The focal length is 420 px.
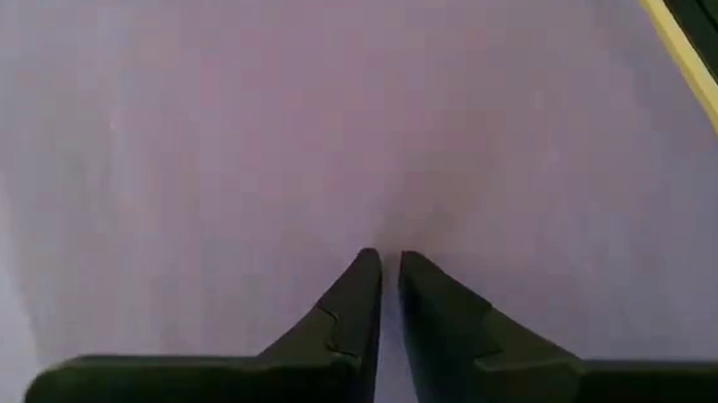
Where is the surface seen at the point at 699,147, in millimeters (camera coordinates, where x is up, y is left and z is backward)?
(16, -101, -125)

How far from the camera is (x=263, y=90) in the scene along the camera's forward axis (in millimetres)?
118

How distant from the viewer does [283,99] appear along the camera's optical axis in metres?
0.12

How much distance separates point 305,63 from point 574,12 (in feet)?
0.29

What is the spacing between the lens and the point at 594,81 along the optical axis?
5.04 inches

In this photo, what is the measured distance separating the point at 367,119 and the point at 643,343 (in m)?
0.09

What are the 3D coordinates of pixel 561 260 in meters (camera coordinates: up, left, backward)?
(-0.016, -0.054, -0.112)

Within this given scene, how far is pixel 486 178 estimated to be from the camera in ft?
0.38

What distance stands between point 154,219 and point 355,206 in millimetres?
53

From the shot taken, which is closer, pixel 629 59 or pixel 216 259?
pixel 216 259

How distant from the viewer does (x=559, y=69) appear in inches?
5.04

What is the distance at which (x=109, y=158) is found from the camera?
0.11 metres

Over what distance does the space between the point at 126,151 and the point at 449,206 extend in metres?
0.09

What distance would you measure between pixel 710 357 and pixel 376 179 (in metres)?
0.10

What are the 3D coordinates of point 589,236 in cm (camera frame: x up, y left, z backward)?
(-0.9, -6.3, -11.4)

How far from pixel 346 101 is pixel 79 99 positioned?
0.245 ft

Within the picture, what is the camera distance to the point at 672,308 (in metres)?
0.11

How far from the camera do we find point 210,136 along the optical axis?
11.3 cm

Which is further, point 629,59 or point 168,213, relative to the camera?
point 629,59

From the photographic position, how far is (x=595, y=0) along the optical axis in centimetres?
13.6
